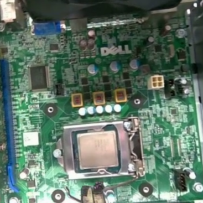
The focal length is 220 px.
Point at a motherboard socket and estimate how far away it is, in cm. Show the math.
Position in the image: (99, 150)
Edge pixels: (62, 153), (142, 146)
Apparent size = sqrt((142 - 62)^2 + (153 - 146)^2) = 80 px
Physical size ≈ 6.8 cm
Distance = focal length * physical size / apparent size = 220 * 6.8 / 80 = 18.7 cm
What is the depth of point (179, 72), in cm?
18.8
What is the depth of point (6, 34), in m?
0.197
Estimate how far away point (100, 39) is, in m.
0.193
